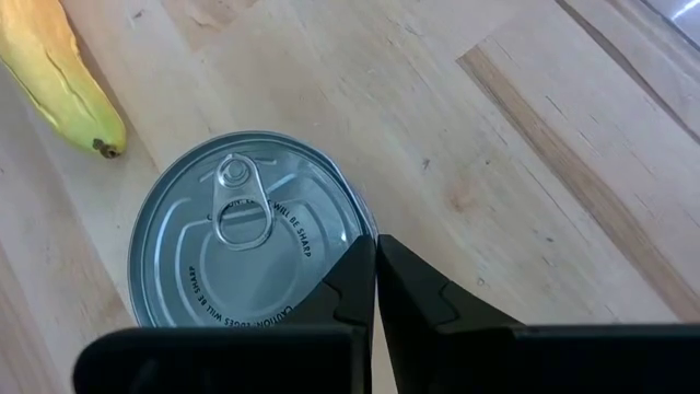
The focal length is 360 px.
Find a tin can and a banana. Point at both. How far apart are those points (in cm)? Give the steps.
Tin can: at (254, 215), depth ≈ 11.8 cm
Banana: at (39, 54), depth ≈ 14.6 cm
Offset in the image plane ≈ 11.7 cm
Depth offset = 14.6 - 11.8 = 2.8 cm
Straight-line distance = √(offset in the image plane² + depth offset²) = √(11.7² + 2.8²) = 12.0 cm
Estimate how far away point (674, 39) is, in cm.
12.8
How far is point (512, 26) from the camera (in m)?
0.139
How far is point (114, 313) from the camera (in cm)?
15.9
